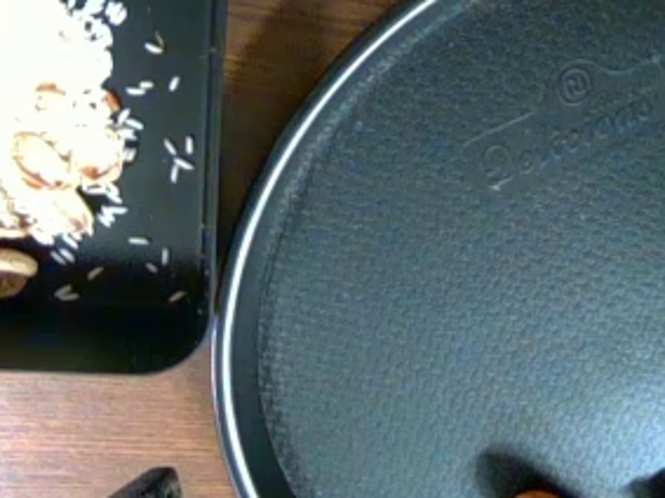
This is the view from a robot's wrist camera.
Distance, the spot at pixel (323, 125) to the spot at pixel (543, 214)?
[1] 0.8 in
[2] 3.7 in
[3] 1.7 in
[2]

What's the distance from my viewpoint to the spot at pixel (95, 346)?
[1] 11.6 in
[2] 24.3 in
[1]

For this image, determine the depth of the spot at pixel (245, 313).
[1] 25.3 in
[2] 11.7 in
[2]

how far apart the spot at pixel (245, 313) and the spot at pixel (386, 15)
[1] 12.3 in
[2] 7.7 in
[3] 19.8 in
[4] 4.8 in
[4]

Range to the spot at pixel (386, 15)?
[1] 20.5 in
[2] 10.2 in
[2]

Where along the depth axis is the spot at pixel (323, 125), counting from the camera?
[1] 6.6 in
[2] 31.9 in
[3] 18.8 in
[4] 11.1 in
[4]

